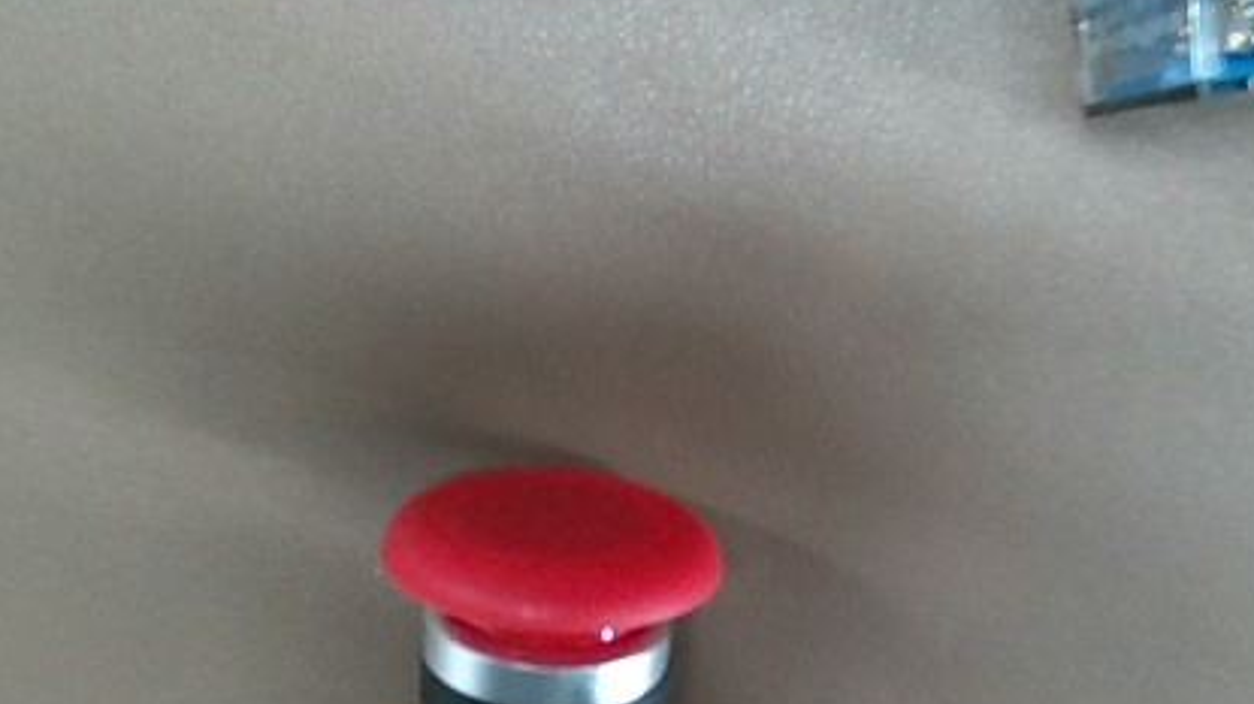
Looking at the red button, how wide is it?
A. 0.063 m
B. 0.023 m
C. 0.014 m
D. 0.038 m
D.
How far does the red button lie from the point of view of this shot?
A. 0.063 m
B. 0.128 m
B.
